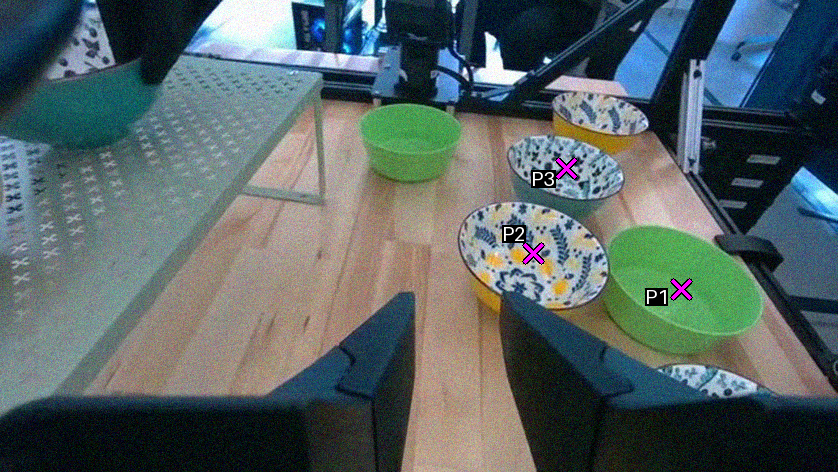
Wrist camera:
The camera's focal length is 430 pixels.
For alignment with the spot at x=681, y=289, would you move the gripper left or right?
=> Right
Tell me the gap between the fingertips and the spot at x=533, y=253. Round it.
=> Around 0.30 metres
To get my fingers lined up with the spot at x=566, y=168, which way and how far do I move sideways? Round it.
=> Right: 0.15 metres
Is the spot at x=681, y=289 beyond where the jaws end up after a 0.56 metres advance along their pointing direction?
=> No
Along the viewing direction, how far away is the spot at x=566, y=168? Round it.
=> Around 0.49 metres
